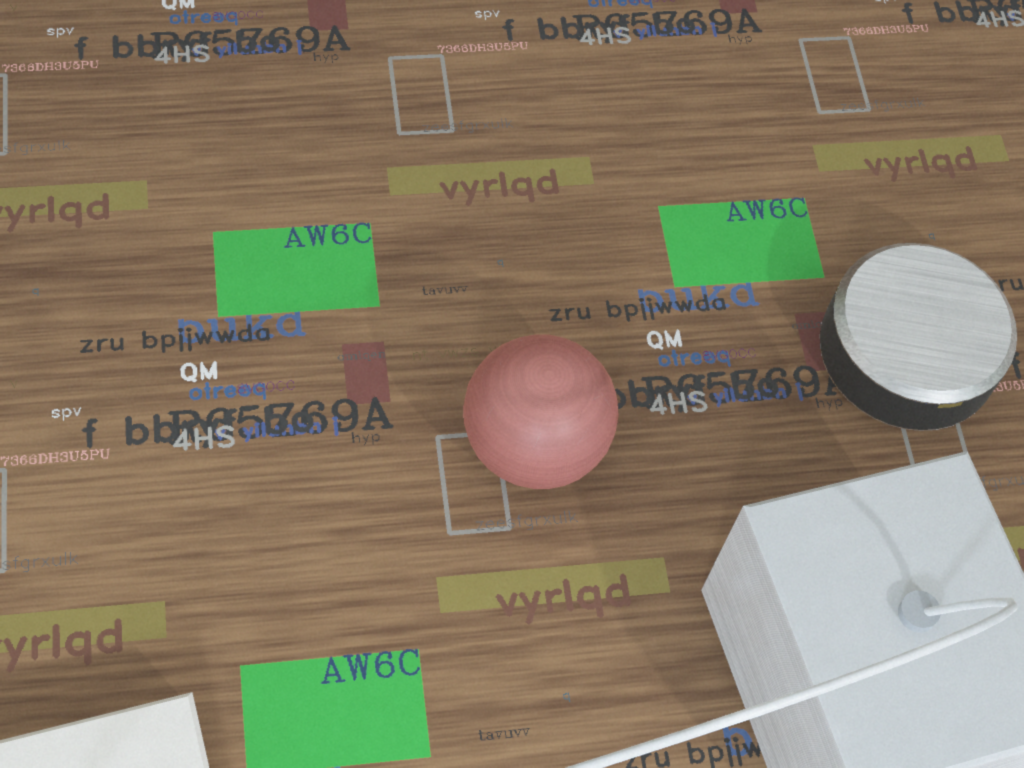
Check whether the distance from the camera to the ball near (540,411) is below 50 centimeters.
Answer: nope
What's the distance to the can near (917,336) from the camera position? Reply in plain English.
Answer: The camera is separated from the can near (917,336) by 79.6 centimeters.
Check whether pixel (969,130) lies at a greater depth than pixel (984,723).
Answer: yep
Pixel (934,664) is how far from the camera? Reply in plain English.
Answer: In camera coordinates, pixel (934,664) has a depth of 66.0 centimeters.
